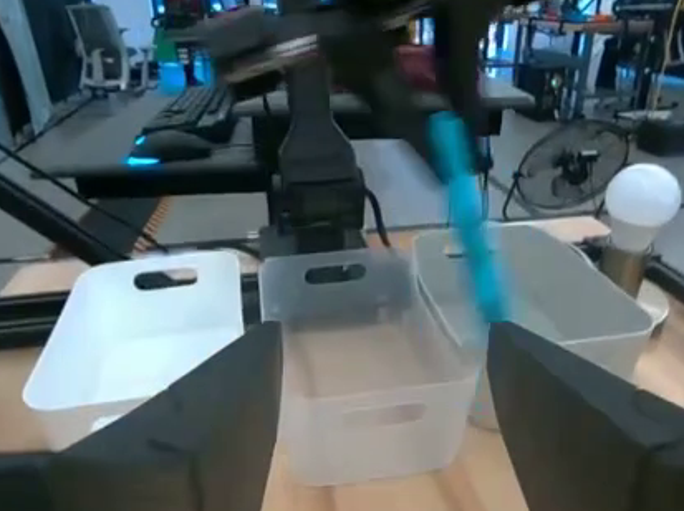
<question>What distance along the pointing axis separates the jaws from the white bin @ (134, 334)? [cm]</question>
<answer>34.4cm</answer>
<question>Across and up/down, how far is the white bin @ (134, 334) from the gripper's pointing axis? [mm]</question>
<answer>Left: 200mm, down: 190mm</answer>
